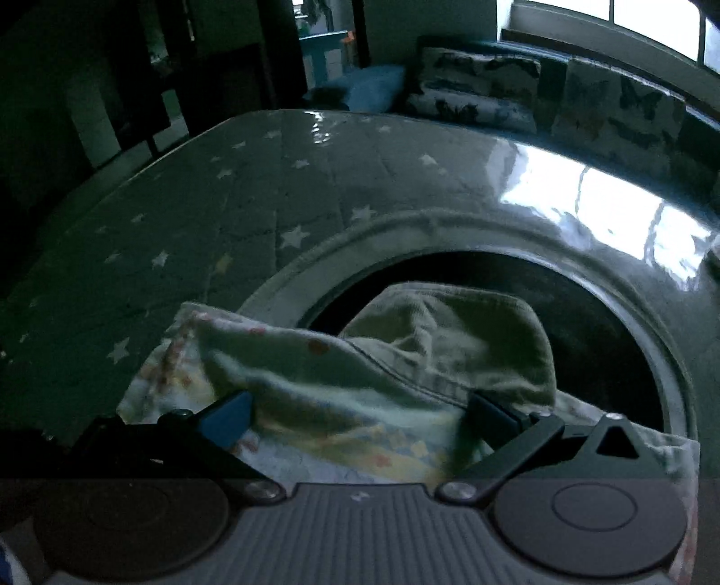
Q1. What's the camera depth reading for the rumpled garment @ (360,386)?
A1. 0.149 meters.

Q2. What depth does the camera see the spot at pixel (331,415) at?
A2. 0.138 meters.

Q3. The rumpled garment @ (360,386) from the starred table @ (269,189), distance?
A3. 0.247 meters.

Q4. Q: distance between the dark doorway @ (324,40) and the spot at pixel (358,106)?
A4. 2.166 meters.

